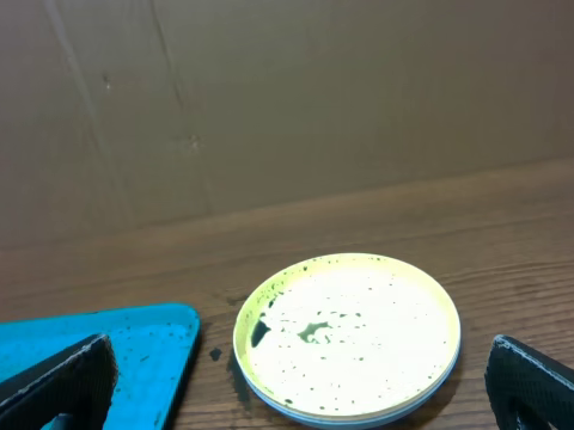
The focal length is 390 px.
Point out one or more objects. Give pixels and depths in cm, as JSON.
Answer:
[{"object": "turquoise tray", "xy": [145, 346], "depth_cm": 38.2}, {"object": "speckled yellow-green rimmed plate", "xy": [344, 338], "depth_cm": 32.6}]

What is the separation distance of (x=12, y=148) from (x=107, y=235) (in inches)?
7.65

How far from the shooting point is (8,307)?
1.679 ft

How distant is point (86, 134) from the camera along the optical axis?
0.600 metres

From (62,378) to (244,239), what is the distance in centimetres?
47.4

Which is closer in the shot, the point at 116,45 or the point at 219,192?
the point at 116,45

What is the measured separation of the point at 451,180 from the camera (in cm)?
58.0

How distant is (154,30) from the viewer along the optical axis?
53.1cm

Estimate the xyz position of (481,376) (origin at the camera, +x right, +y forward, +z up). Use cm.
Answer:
(14.2, 27.8, -11.9)

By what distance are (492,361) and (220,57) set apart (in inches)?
21.11

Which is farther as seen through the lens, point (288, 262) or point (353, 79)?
point (353, 79)

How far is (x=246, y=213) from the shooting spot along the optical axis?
24.82 inches

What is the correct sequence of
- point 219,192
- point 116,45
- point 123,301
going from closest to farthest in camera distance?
point 123,301
point 116,45
point 219,192

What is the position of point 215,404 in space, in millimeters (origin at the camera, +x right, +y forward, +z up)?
(-56, 307, -149)

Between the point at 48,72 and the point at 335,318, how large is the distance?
0.533 metres

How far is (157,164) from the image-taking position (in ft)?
2.022

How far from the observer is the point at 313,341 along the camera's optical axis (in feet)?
1.083

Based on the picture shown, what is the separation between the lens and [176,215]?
0.654 metres
